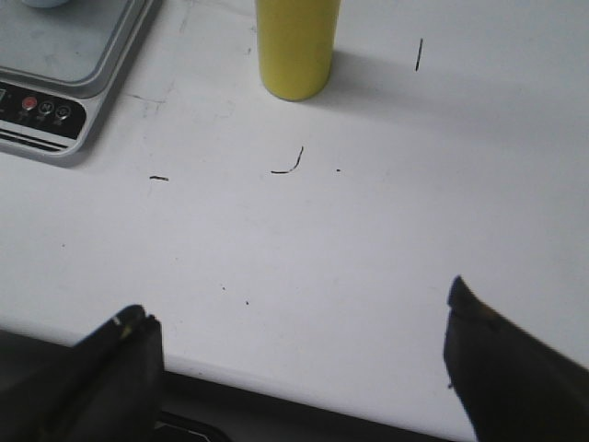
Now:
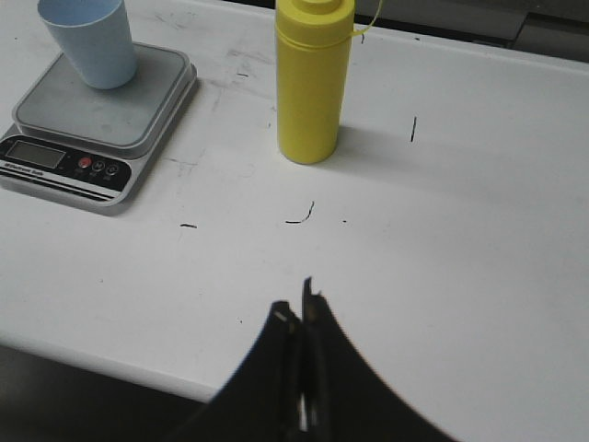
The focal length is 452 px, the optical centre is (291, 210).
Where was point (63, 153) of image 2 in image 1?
[3, 91]
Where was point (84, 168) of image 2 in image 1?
[29, 110]
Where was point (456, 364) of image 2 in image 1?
hidden
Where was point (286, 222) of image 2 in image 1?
[272, 172]
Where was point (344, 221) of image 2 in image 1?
[338, 170]
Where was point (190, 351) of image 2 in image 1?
[168, 323]
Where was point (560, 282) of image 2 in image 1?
[574, 236]
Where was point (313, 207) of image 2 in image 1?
[302, 154]
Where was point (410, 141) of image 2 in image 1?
[415, 70]
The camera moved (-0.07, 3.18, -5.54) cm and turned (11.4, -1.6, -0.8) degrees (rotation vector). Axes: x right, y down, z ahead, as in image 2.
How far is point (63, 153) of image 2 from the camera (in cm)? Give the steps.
Same point in image 1: (3, 91)
Lens distortion: small
Without the rotation = (3, 91) rotated by (-11.4, 1.6, 0.8) degrees = (30, 181)
Parallax in x = 30 - 63 = -33 px
Pixels from centre = 30 - 291 = -261 px
Depth = (focal length * move right - pixels from centre * move ahead) / parallax = (452 * (-0.07) - (-261) * (-5.54)) / (-33) = (-31.64 - 1445.94) / (-33) = -1477.58 / (-33) = 44.8 cm
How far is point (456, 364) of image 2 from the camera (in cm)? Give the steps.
Same point in image 1: hidden, so can't triangulate
Estimated depth: about 36.4 cm
